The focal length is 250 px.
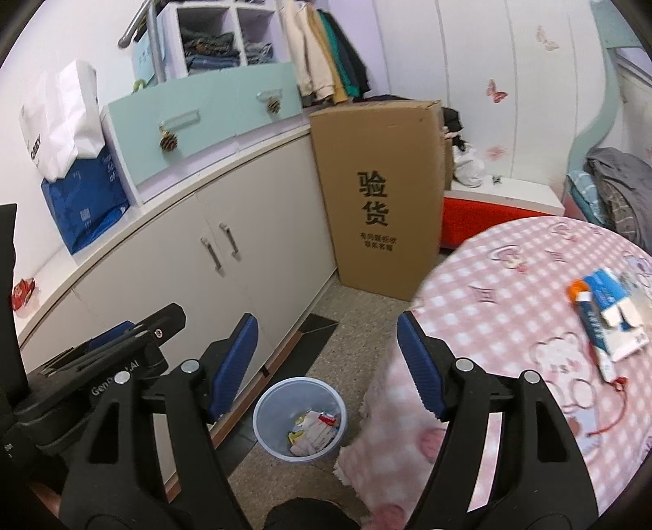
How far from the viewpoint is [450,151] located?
1011 millimetres

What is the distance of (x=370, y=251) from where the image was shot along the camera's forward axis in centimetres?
104.8

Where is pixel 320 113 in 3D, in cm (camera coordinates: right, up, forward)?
(-2.4, 47.7, 78.2)

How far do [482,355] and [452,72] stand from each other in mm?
1408

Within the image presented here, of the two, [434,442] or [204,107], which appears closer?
[434,442]

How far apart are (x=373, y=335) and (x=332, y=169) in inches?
26.84

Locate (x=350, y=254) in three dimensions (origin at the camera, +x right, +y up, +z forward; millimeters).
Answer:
(100, -16, 1113)

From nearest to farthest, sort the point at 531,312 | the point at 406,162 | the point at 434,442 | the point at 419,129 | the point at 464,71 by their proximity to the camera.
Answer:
the point at 434,442, the point at 531,312, the point at 419,129, the point at 406,162, the point at 464,71

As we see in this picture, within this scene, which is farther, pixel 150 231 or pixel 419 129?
pixel 419 129

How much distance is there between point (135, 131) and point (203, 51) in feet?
1.10

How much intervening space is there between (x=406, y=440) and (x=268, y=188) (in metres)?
0.75

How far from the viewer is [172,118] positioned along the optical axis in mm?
506

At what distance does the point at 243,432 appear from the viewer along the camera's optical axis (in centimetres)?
71.4

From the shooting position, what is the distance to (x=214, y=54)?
0.55m

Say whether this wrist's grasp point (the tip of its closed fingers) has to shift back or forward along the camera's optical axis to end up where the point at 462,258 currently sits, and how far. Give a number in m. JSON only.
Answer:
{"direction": "forward", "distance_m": 0.133}

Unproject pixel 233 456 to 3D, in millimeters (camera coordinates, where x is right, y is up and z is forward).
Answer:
(-339, -742, 632)

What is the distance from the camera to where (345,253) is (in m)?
1.13

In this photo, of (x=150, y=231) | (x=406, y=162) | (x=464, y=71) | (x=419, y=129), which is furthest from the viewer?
(x=464, y=71)

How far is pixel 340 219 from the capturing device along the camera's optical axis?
102.6cm

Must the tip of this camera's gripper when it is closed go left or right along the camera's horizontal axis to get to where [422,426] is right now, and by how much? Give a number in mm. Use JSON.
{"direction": "right", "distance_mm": 64}

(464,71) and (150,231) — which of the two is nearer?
(150,231)

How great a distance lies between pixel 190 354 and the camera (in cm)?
58.3

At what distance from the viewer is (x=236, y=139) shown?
2.384 feet

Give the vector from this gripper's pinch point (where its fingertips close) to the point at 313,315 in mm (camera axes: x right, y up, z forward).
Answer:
(-66, -264, 1007)

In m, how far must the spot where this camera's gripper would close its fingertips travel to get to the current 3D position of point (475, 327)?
0.14

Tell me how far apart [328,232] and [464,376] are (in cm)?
106.7

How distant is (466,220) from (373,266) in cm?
53.6
